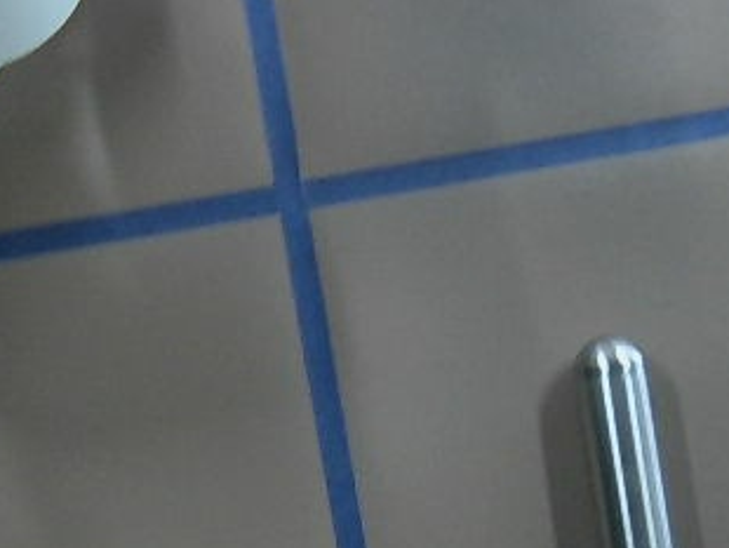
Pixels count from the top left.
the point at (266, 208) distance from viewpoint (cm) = 37.4
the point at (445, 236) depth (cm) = 37.5
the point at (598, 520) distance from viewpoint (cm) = 36.4
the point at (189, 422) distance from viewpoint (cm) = 36.7
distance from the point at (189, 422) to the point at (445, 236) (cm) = 10.7
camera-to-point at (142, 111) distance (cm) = 37.6
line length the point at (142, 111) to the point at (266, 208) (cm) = 5.3
